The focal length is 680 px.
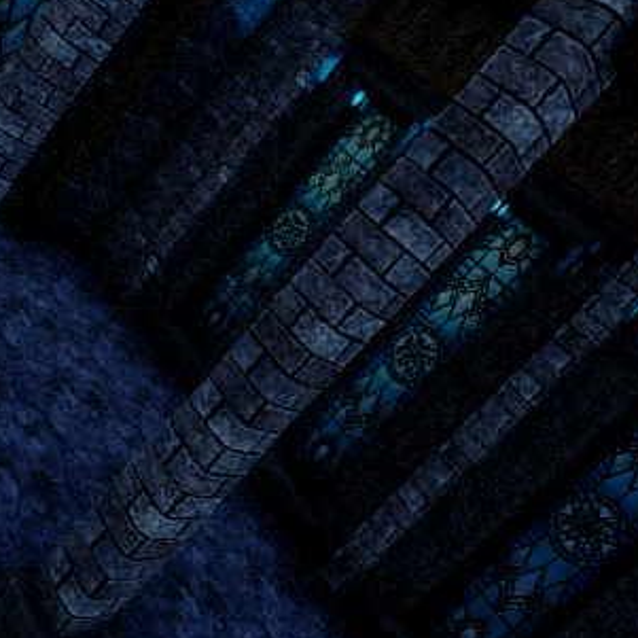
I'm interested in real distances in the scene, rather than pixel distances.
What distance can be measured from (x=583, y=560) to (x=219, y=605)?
13.6 feet

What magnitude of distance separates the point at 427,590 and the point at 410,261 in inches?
220

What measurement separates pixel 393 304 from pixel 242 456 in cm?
138

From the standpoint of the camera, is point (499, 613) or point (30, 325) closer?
point (499, 613)

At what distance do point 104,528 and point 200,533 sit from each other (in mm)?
3565

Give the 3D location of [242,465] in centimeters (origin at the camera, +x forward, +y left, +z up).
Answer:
(443, 51, -97)

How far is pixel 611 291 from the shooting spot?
7.88 m

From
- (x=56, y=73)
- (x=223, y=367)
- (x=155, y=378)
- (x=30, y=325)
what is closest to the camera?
(x=223, y=367)

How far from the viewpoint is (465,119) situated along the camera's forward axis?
3947 mm

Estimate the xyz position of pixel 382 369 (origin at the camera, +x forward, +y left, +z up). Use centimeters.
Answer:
(953, -88, -73)

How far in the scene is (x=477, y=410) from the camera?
8251 millimetres

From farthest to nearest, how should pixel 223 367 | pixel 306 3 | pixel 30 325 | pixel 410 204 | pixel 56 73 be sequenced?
pixel 306 3
pixel 30 325
pixel 56 73
pixel 223 367
pixel 410 204

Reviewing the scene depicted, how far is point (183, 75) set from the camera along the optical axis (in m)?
11.4

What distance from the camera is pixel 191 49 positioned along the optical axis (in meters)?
11.2

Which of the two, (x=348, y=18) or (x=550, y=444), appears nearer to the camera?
(x=550, y=444)

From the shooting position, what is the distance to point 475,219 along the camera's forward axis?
4.15 m

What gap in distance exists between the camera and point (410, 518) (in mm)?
8312

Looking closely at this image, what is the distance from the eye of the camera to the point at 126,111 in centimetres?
1066

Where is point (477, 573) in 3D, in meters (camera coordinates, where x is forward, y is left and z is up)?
(8.27, -1.94, -3.12)

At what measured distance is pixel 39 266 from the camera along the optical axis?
10639 millimetres

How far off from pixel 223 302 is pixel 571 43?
807 centimetres

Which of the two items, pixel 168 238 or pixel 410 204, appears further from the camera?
pixel 168 238

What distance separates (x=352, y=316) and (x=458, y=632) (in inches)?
231
